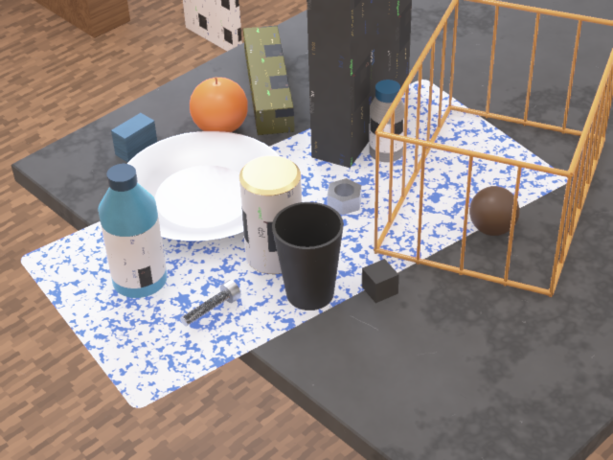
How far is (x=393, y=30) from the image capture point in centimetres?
140.7

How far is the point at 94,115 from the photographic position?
2743mm

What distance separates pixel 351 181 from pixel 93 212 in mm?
310

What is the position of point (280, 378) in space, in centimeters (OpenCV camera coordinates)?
(-2.7, 15.1, 115.8)

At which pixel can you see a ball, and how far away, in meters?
(492, 210), 1.263 meters

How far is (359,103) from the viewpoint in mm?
1366

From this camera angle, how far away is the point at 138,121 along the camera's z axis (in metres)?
1.422

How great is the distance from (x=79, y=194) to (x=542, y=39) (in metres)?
0.692

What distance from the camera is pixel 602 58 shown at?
1569mm

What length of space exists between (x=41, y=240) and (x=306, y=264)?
4.484 feet

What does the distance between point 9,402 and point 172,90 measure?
2.692ft

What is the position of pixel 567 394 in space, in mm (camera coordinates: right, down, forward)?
(259, 163, 1124)

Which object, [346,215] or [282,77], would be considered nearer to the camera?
[346,215]

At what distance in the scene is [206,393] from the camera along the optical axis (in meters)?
2.079

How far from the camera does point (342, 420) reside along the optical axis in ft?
3.631

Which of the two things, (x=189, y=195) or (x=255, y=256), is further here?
(x=189, y=195)

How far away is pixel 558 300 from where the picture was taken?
1221 mm
